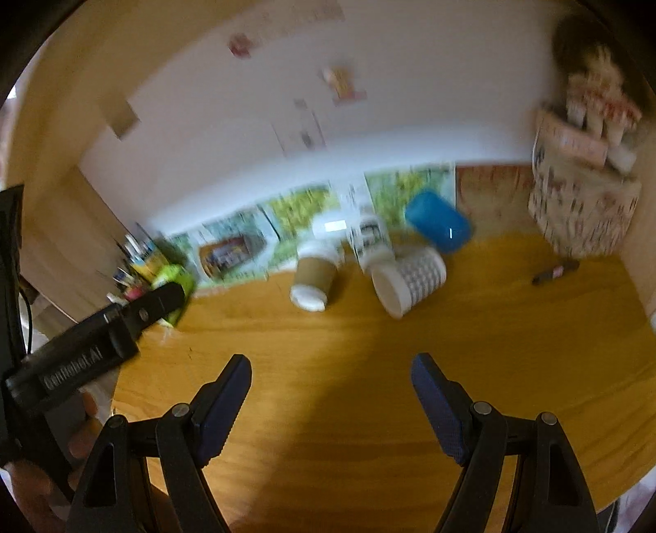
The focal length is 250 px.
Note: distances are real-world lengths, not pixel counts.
Distance of point x=288, y=435 relative to point x=271, y=330? approximately 6.4 in
Next: depth of point x=271, y=330 minus depth of point x=288, y=435. approximately 4.2 in
Which is nearer to the camera, would you say: point x=214, y=264 or point x=212, y=99? point x=212, y=99
is point x=444, y=480 further away than 6 in from cam
(yes/no) yes
Give me the range from the camera to point x=534, y=361. approximately 8.9 in
